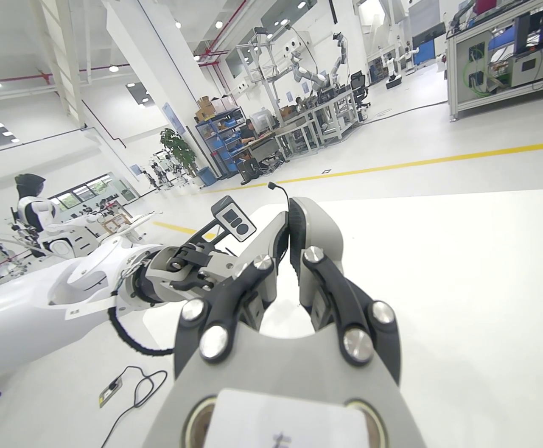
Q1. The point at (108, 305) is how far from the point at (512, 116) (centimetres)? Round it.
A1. 338

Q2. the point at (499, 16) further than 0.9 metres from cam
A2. yes

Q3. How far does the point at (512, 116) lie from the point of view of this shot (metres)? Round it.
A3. 2.04

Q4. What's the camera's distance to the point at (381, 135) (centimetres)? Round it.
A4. 320

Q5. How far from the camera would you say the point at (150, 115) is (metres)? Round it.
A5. 6.00

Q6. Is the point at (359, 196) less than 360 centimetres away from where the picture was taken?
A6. yes

